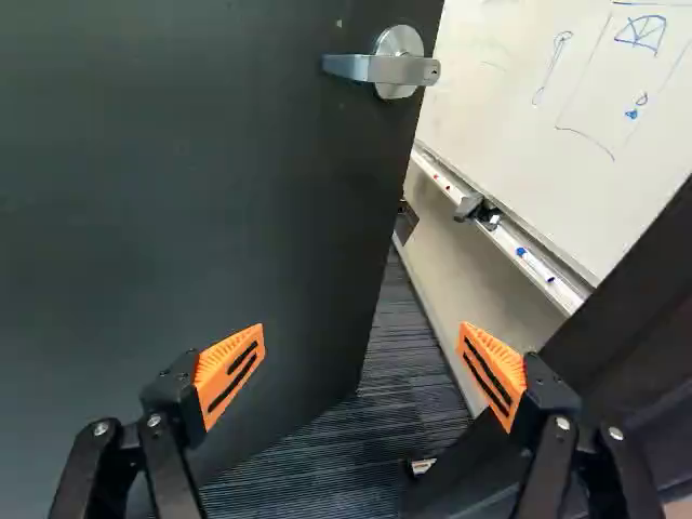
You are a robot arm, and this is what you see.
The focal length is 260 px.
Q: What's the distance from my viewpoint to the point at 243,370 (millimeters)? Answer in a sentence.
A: Seen from the camera, the point at 243,370 lies at a depth of 156 millimeters.
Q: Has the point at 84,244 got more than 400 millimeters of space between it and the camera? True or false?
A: false
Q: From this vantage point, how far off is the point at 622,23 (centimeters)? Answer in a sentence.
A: In this image, the depth of the point at 622,23 is roughly 42.7 centimeters.
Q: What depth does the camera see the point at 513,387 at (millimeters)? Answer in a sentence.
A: The point at 513,387 has a depth from the camera of 120 millimeters.
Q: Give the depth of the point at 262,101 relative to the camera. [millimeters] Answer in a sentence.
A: The point at 262,101 lies at roughly 275 millimeters from the camera.
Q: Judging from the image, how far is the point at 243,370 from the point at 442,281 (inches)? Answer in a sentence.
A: The point at 243,370 and the point at 442,281 are 46.5 inches apart.
